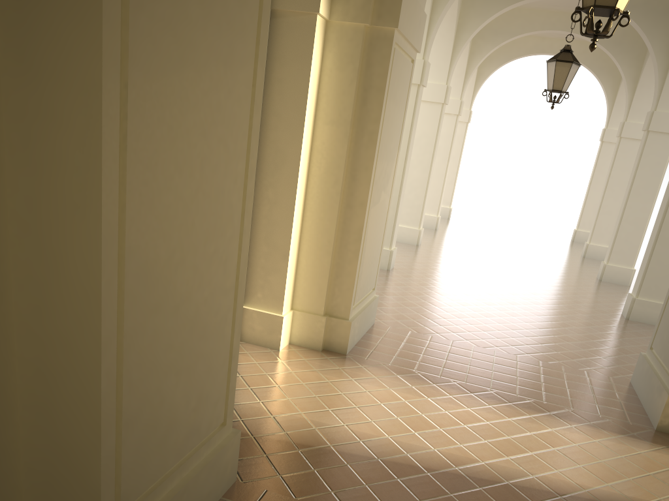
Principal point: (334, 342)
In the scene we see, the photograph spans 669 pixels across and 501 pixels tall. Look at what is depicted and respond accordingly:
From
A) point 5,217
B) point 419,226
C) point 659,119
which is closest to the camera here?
point 5,217

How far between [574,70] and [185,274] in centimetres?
784

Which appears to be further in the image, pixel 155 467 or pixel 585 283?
pixel 585 283

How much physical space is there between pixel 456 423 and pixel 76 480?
12.6 ft

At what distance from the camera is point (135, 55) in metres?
2.19

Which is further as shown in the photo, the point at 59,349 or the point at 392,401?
the point at 392,401

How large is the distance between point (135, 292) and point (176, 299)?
14.4 inches

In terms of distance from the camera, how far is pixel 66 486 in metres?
2.71

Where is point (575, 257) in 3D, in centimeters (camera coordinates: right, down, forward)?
(739, -258, 1750)

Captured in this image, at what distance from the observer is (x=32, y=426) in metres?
2.66

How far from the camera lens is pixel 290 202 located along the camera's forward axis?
6.26 m

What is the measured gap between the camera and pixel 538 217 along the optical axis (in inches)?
1129

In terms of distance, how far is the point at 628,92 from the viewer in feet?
53.3

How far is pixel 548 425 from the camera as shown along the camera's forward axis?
590cm

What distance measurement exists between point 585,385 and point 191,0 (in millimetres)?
6353

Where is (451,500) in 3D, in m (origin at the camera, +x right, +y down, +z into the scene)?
(0.89, 1.22, 4.38)

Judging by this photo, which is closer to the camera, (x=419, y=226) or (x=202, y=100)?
(x=202, y=100)

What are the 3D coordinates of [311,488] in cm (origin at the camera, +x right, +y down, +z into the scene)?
(-17, 110, 427)

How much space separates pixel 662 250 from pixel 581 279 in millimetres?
3769

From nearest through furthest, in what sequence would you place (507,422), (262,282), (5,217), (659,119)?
1. (5,217)
2. (507,422)
3. (262,282)
4. (659,119)

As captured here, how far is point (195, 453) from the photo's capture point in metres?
3.56

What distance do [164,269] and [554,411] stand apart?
489 centimetres

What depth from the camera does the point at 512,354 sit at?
25.9 ft
